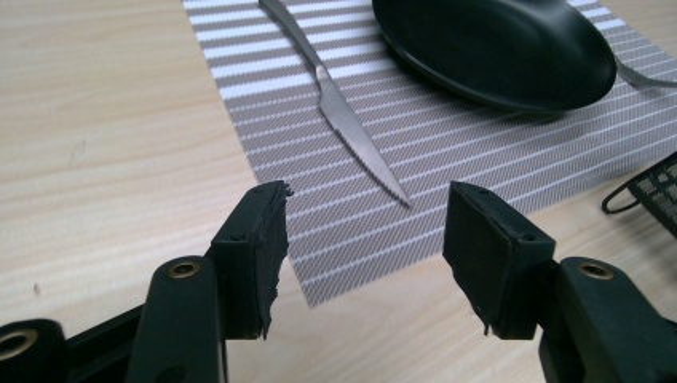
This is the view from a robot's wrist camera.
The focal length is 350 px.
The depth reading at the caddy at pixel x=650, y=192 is 22 cm.
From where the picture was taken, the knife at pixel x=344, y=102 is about 25 cm away.
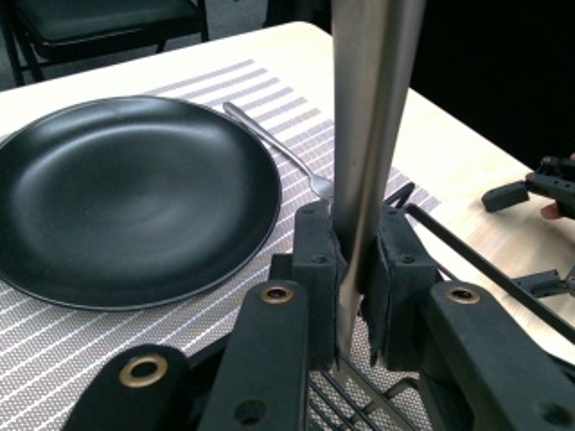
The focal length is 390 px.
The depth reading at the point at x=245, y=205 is 31 cm.
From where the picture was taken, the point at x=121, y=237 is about 29 cm away.
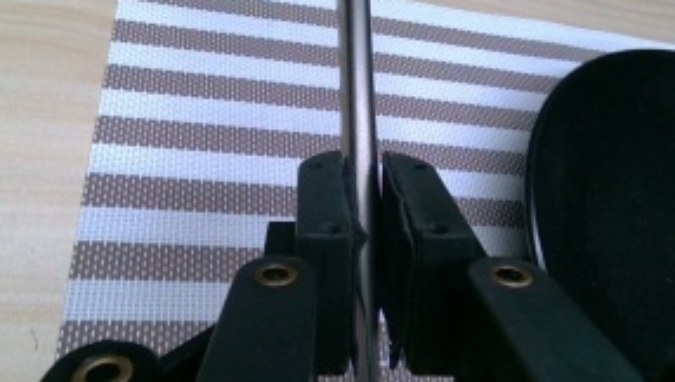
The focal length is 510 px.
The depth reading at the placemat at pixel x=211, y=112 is 18 cm.
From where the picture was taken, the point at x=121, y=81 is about 17 cm away.
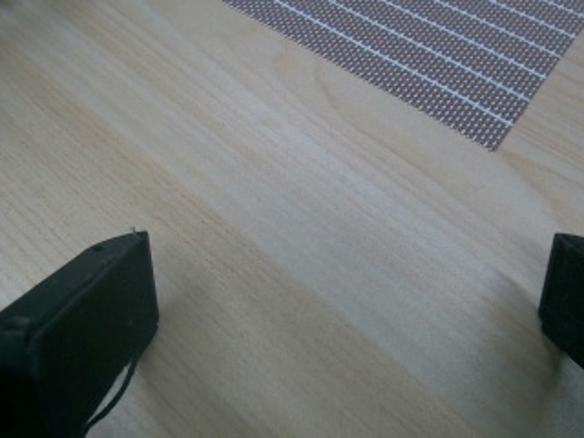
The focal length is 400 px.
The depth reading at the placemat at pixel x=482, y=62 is 13 cm.
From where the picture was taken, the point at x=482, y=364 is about 9 cm away.
